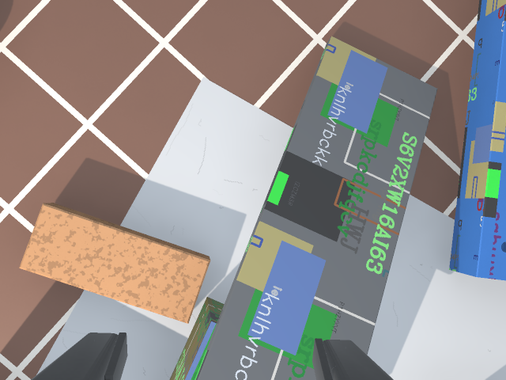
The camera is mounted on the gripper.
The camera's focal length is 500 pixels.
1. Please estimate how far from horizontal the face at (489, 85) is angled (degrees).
90
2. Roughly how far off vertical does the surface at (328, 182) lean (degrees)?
70
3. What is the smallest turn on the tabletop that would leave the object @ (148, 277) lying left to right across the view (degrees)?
19
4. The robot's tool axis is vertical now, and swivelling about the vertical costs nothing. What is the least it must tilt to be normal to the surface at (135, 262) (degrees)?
0
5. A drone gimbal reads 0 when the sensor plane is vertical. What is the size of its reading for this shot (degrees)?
83
